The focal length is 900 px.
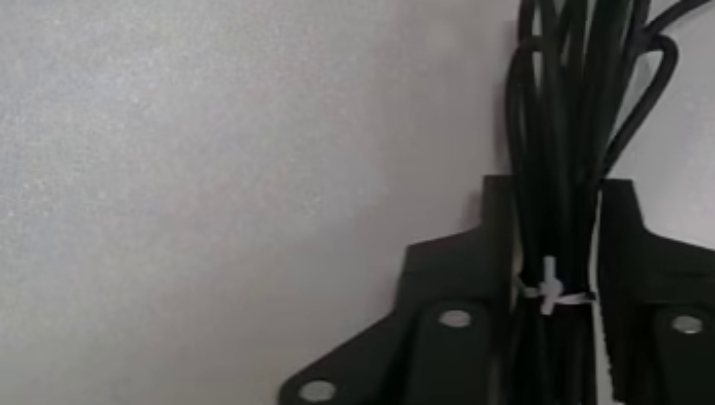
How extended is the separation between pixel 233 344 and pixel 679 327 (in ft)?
0.321

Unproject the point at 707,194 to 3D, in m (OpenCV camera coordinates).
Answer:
(0.077, -0.002, 0.189)

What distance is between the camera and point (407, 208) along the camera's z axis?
0.603 feet

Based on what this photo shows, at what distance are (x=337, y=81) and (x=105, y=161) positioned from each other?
0.153 ft

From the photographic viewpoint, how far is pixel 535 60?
164 mm

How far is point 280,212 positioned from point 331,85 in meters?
0.027

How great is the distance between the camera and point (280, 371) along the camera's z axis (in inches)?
7.11

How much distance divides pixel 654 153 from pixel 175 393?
11.0cm

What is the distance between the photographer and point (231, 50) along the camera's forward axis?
7.18 inches

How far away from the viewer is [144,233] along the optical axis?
0.180m

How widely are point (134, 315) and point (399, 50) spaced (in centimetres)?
7.3

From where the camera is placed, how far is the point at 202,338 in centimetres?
18.0

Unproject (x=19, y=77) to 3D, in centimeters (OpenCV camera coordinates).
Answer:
(-6.2, -2.4, 18.0)

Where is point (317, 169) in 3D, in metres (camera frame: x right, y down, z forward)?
(-0.007, -0.007, 0.183)

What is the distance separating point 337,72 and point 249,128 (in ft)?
0.068

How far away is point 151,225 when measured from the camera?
0.592ft

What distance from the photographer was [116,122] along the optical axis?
181 mm

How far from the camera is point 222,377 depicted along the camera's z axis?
7.09 inches
